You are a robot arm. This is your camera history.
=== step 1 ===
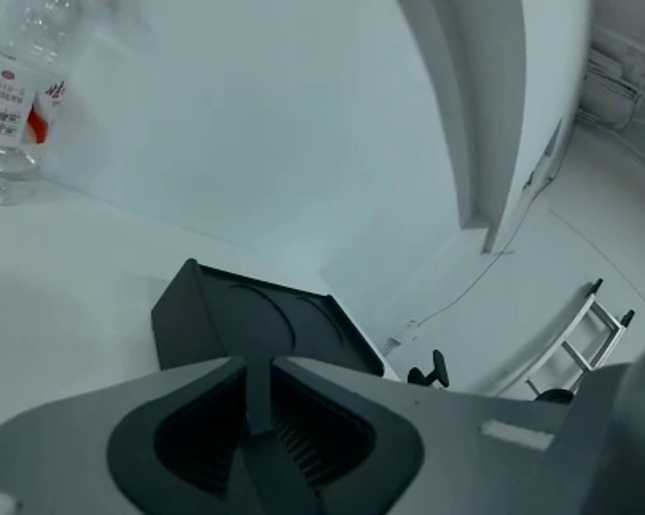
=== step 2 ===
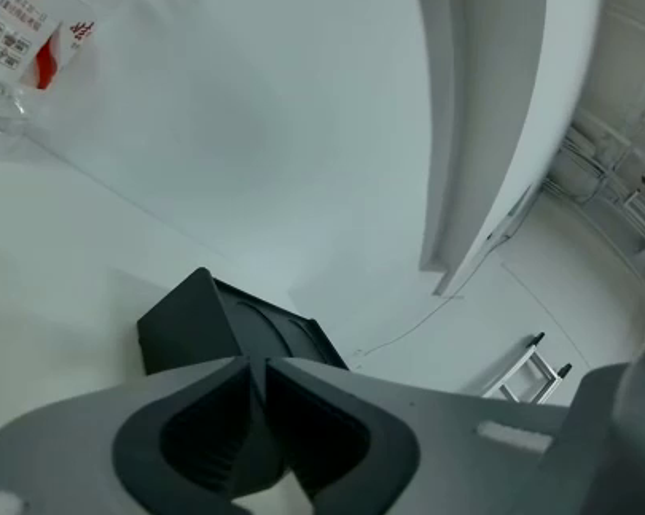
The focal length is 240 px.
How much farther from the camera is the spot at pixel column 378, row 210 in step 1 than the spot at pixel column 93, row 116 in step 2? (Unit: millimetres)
526 millimetres
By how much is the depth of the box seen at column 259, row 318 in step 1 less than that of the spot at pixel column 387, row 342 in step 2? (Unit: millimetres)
1703 millimetres
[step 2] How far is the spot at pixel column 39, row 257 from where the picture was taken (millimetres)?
~90 millimetres
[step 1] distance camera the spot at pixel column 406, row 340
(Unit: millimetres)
~1888 millimetres
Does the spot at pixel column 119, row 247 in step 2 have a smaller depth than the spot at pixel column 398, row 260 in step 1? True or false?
true
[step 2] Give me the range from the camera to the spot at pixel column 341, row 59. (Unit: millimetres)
~277 millimetres
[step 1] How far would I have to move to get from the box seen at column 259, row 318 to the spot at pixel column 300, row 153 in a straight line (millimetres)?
~294 millimetres
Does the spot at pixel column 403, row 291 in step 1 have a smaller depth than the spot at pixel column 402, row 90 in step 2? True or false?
false
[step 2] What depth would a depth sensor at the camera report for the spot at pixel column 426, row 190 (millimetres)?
~744 millimetres
